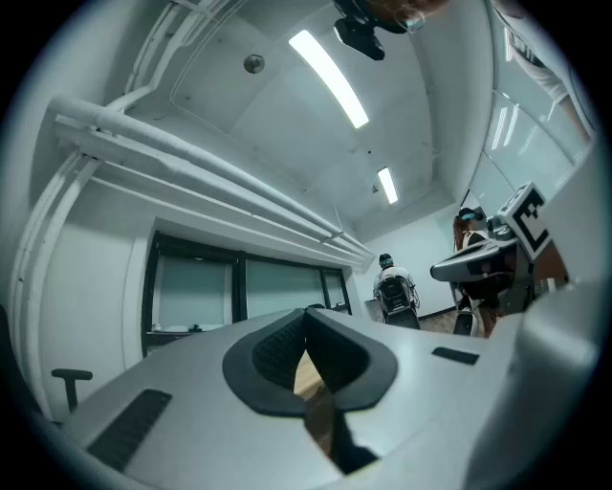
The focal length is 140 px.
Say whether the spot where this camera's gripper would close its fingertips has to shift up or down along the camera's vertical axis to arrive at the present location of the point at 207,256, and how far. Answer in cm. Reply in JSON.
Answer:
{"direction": "down", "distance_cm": 9.5}

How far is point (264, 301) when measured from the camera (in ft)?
5.43

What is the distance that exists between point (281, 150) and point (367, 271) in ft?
12.16

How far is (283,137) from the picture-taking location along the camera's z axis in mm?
1802

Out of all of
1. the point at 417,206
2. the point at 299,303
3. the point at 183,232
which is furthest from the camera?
the point at 417,206

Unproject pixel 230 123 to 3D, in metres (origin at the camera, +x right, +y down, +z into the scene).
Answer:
(-0.951, -1.515, 1.431)

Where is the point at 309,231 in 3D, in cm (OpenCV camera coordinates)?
(6.1, -13.0, 186.7)

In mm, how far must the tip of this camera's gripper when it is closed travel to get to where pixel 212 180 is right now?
1207

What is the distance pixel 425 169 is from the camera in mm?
2815

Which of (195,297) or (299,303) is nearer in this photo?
(195,297)

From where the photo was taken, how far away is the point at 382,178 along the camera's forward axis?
2264 mm

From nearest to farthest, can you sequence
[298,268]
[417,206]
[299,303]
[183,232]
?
[183,232] < [299,303] < [298,268] < [417,206]

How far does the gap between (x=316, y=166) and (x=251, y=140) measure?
1150 millimetres

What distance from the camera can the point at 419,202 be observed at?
3.41 metres

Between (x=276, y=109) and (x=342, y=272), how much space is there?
3.38 m

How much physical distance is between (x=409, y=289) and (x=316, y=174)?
2.33 metres

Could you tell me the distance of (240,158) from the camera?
1.64m

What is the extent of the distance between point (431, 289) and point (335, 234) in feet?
9.65

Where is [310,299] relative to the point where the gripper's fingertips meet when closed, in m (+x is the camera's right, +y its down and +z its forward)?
(0.087, 0.924, 2.205)

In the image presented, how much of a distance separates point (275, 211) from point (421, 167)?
375.1 cm

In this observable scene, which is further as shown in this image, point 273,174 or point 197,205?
point 273,174

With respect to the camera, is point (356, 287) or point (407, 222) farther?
point (407, 222)

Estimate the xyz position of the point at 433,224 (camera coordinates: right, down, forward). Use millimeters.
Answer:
(3388, -436, 3022)

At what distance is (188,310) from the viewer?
39.67 inches

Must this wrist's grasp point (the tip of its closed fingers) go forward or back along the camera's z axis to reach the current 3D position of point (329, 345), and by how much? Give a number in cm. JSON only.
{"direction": "back", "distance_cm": 3.2}

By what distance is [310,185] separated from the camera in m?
2.64

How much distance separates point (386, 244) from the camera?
12.415 ft
